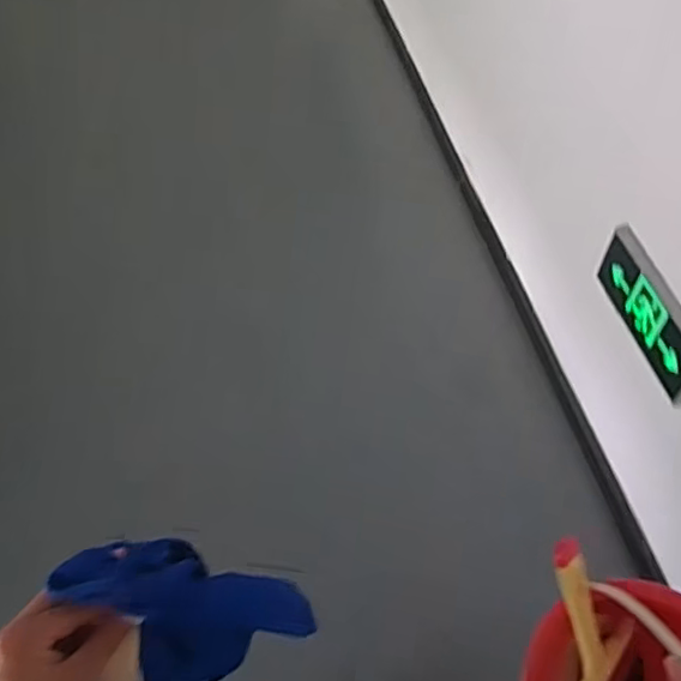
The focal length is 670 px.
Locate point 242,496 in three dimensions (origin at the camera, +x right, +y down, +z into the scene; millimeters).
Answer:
(-353, 562, 2423)

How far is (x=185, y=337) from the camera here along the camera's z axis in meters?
2.341

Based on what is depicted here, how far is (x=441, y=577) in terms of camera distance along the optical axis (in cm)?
217.4

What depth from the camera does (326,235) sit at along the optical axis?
2398 mm

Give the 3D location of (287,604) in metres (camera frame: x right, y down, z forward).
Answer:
(-0.040, 0.195, 0.502)

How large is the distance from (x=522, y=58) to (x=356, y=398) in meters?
1.298

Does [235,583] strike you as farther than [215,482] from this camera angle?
No

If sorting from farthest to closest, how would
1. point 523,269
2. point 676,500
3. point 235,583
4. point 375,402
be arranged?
point 375,402, point 523,269, point 676,500, point 235,583

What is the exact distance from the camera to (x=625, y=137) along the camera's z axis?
1.916 m

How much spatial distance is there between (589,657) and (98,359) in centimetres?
195.8

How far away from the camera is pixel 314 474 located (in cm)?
239.4

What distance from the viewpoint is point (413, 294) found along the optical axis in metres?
2.350

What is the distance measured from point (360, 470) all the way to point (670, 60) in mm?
1569

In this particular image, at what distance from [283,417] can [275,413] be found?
36mm

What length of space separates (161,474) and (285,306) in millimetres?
747

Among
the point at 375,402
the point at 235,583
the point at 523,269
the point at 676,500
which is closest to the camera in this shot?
the point at 235,583

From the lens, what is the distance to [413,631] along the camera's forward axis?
7.069 ft

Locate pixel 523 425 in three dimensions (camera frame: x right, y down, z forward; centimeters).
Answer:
(57.7, 26.5, 213.3)

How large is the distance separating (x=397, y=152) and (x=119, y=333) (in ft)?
3.795

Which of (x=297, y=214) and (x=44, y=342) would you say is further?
(x=297, y=214)

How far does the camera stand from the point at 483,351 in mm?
2218

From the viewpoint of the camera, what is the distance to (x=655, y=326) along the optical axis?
135.3cm

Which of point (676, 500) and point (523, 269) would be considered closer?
point (676, 500)
